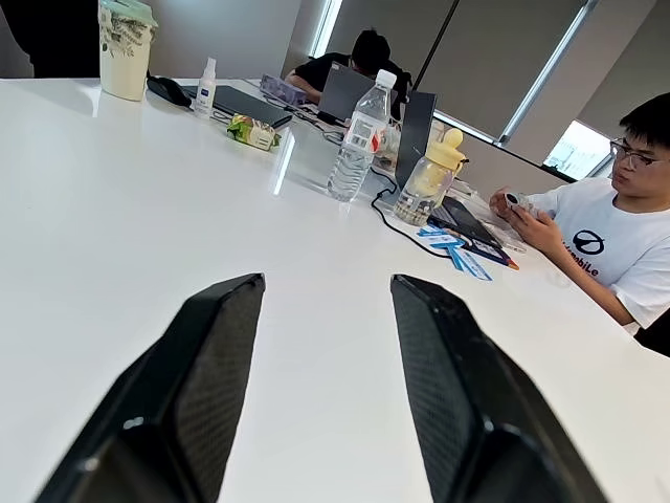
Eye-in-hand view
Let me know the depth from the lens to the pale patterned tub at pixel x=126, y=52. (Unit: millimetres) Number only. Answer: 563
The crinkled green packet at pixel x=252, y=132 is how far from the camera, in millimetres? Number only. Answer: 687
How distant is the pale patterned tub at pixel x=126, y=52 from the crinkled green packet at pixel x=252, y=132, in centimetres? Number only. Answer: 24.8
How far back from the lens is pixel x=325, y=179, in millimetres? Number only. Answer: 704
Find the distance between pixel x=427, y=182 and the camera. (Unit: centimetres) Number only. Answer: 65.7
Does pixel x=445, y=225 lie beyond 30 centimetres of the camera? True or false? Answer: true
